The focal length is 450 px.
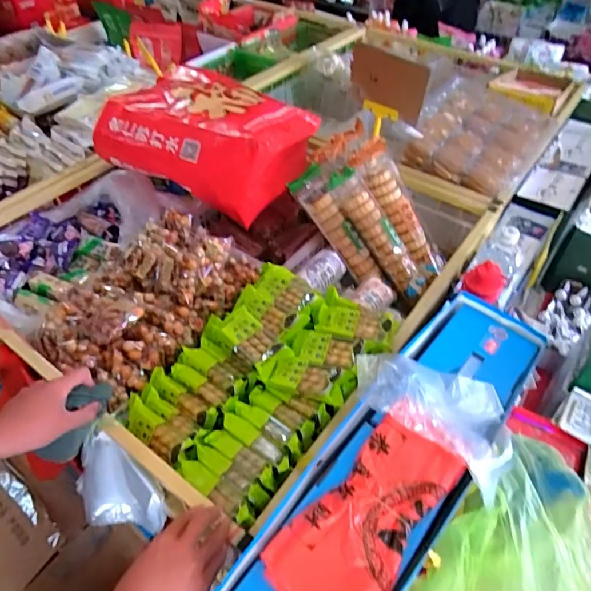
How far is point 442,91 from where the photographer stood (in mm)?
1233

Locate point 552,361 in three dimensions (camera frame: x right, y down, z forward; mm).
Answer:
(853, 219, 1510)

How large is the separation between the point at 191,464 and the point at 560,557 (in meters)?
0.469

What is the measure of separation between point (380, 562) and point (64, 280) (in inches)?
30.77

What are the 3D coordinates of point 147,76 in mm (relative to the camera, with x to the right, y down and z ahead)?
(-436, -643, 1339)

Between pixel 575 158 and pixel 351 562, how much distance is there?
1.565 m

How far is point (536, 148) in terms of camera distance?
1168 mm

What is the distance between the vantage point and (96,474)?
70.8 centimetres

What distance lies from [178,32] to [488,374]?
1658 mm

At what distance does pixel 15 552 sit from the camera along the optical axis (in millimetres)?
899

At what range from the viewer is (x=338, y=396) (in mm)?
643

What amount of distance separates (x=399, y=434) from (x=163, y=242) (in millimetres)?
558

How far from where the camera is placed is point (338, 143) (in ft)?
3.340

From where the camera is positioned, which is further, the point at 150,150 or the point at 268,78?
the point at 268,78

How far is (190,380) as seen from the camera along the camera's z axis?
694 mm

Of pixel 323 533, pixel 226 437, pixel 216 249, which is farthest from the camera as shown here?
pixel 216 249

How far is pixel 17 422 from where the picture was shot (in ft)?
1.779

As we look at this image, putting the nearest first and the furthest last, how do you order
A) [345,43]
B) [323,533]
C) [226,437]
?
[323,533] → [226,437] → [345,43]

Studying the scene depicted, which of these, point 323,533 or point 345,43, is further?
point 345,43

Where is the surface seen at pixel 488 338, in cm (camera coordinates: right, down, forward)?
(28.6, 6.3, 67.5)

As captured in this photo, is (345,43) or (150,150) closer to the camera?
(150,150)

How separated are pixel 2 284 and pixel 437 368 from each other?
2.720ft

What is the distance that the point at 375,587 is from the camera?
17.53 inches
